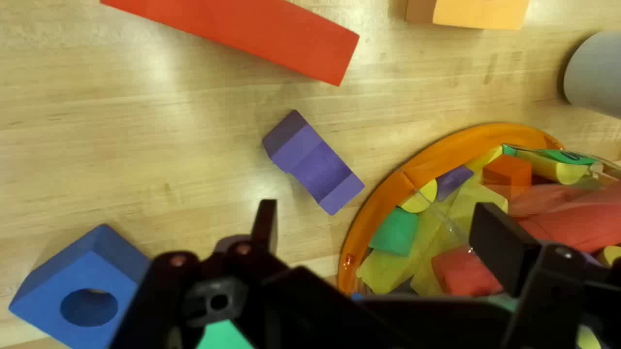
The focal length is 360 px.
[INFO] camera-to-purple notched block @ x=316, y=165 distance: 27.6cm
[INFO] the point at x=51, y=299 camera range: 25.9cm
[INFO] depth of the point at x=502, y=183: 29.6cm
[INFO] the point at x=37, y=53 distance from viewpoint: 22.2cm
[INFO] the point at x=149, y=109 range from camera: 25.6cm
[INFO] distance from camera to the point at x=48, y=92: 23.4cm
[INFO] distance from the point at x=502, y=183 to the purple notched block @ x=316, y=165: 15.7cm
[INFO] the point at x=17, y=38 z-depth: 21.7cm
